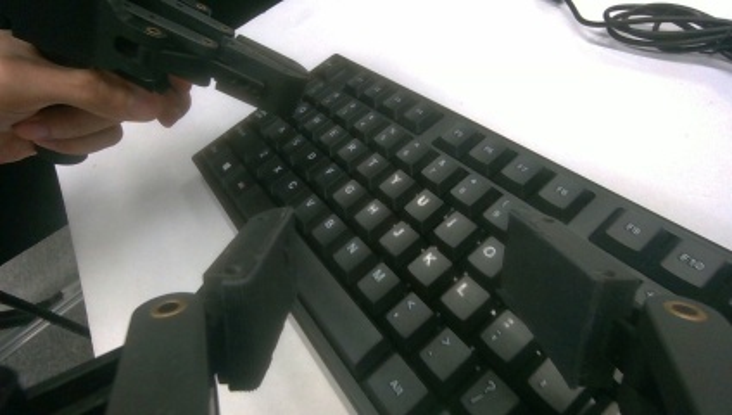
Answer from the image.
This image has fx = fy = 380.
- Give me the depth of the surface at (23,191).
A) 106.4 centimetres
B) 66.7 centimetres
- A)
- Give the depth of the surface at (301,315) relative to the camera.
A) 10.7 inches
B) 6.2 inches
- B)
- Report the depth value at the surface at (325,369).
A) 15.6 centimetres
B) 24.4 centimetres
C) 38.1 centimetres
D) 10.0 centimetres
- A)
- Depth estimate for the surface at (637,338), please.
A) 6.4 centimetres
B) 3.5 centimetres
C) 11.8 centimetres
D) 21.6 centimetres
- A)
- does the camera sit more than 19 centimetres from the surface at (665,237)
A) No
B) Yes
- A)
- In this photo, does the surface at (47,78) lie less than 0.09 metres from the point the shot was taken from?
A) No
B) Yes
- A)
